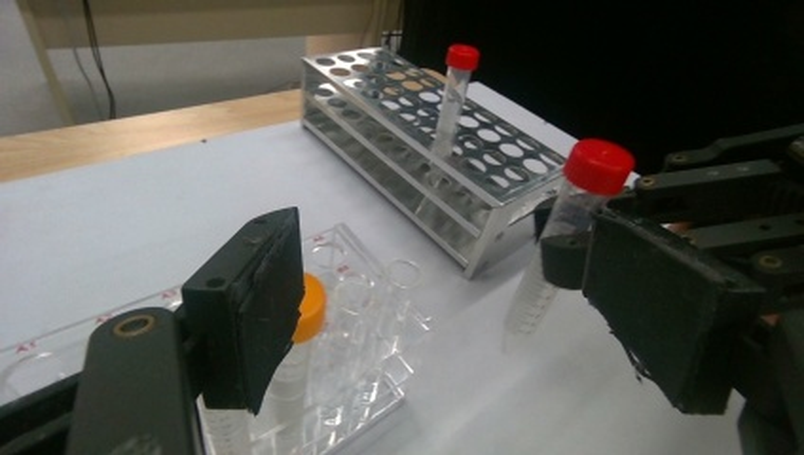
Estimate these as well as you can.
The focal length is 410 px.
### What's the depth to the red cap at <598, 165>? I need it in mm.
Approximately 137mm

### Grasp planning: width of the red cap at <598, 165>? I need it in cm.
Approximately 2.0cm

